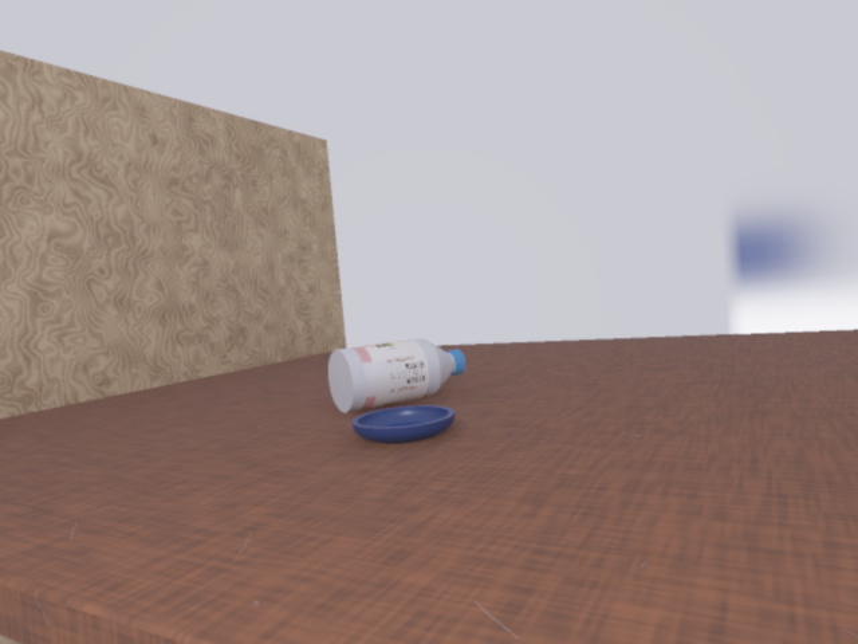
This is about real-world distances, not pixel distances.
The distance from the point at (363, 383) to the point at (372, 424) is 93 millimetres.
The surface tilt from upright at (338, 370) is 0°.
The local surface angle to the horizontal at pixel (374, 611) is 0°.
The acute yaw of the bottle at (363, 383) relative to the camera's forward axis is 59°.
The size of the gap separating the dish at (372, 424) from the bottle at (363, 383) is 74 millimetres.
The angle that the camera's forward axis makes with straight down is 87°.
